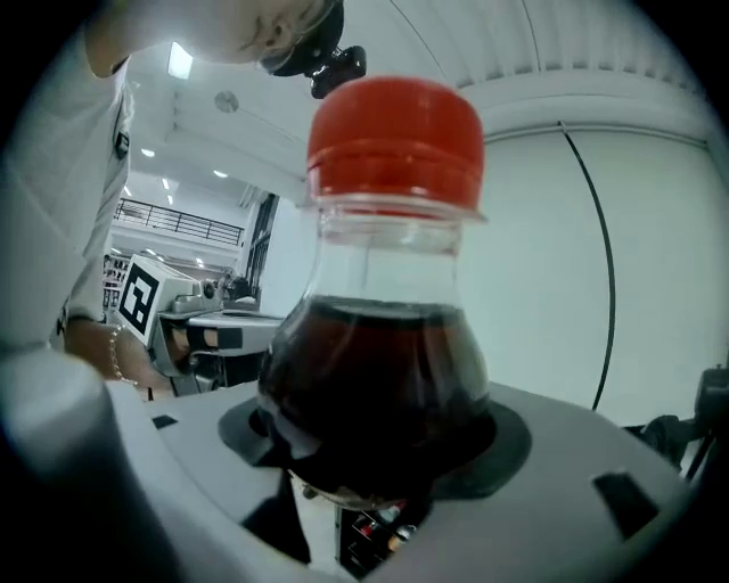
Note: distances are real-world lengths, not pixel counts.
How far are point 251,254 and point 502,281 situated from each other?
645.1 centimetres

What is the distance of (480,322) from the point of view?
88.2cm

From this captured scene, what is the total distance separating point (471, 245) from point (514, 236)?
0.260m

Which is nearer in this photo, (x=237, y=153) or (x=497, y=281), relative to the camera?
(x=497, y=281)

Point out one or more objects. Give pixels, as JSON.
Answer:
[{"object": "bottle", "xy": [382, 342]}]

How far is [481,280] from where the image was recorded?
2.950ft

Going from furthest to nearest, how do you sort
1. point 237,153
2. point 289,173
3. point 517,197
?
point 289,173
point 237,153
point 517,197

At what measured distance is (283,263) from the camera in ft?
7.756

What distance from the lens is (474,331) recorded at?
899mm

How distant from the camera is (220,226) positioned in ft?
17.393

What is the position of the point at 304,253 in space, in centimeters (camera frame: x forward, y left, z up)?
(195.7, 73.4, 42.8)

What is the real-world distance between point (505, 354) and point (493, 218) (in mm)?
792

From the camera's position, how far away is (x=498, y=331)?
0.807 metres

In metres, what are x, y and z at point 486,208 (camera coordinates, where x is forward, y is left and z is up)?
(0.881, -0.741, 0.496)

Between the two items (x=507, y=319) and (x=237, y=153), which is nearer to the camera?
(x=507, y=319)

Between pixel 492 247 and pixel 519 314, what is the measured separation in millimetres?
407

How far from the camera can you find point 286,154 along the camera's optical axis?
5.012ft

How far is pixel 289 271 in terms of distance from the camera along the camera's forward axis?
2172 mm
